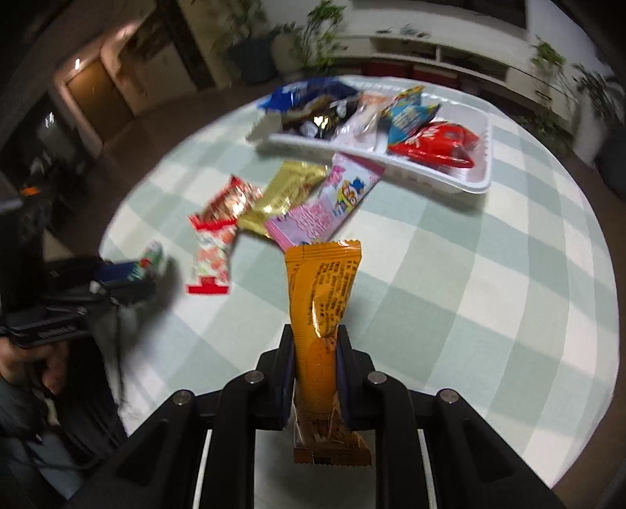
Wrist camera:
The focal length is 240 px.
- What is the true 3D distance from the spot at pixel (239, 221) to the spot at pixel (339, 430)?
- 17.9 cm
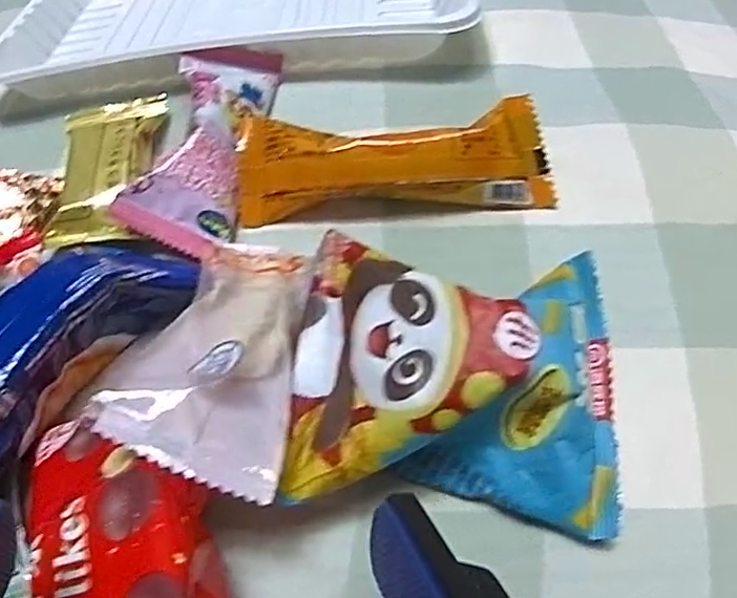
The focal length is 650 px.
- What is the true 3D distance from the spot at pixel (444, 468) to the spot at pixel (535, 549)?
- 3.5 cm
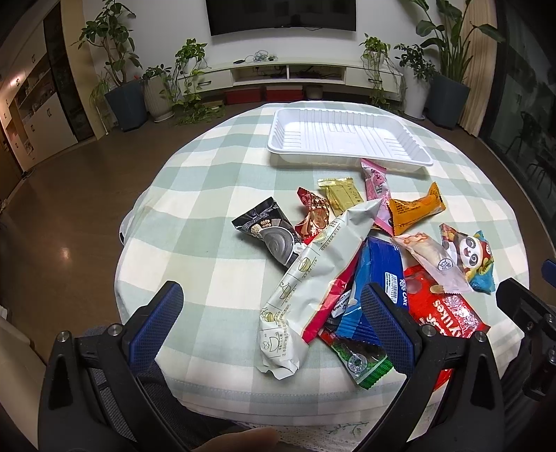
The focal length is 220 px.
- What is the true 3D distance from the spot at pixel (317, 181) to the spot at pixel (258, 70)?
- 194.0 cm
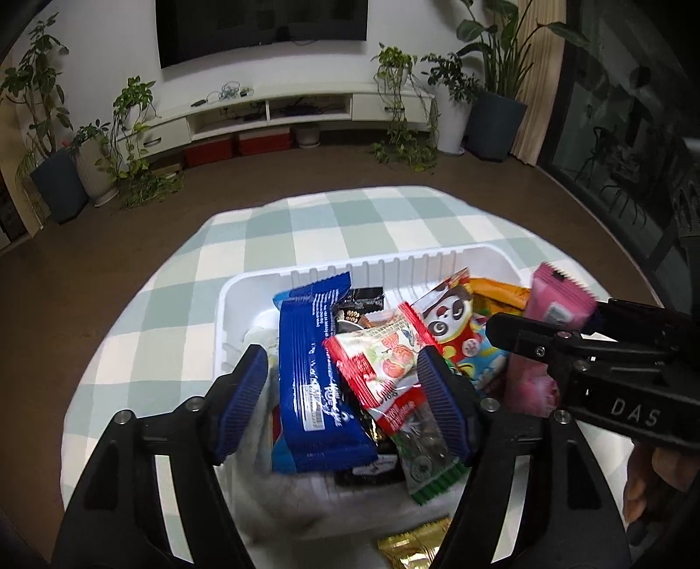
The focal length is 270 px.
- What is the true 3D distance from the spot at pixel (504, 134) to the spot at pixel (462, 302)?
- 202.8 cm
